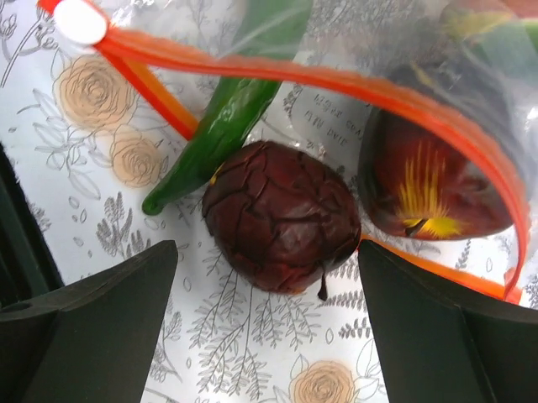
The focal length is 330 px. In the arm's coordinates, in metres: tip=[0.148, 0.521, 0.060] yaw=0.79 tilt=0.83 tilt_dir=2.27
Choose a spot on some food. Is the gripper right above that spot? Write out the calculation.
Food: pixel (281, 214)
Going straight down, the gripper lands at: (266, 247)
Gap right in the picture ~ 0.004 m
Gap up in the picture ~ 0.016 m
Picture right, in the arm's axes = (cos(yaw), sin(yaw)) = (cos(0.79), sin(0.79)) = (0.704, 0.710)
Picture up, in the arm's axes = (-sin(yaw), cos(yaw)) = (-0.710, 0.704)
Move = gap right * picture right + gap up * picture up = 0.004 * (0.704, 0.710) + 0.016 * (-0.710, 0.704) = (-0.009, 0.014) m
New position = tip + move = (0.148, 0.521) + (-0.009, 0.014) = (0.139, 0.535) m
Distance to move = sqrt((-0.009)**2 + 0.014**2) = 0.017 m
Lined up (within 0.02 m)? 0.017 < 0.02, so yes
